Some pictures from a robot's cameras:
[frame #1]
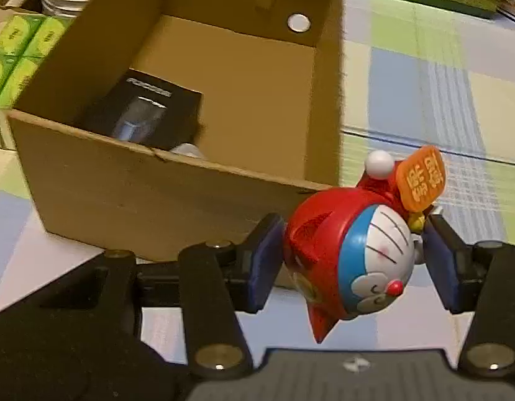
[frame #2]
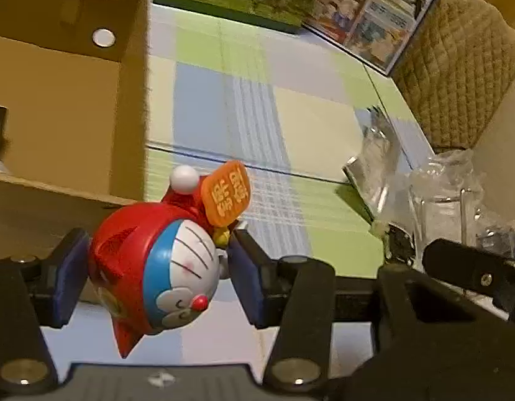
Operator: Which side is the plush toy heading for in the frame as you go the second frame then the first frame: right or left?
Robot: right
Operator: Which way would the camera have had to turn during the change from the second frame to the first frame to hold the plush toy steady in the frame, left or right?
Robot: right
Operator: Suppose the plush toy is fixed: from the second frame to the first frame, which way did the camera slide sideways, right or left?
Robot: left
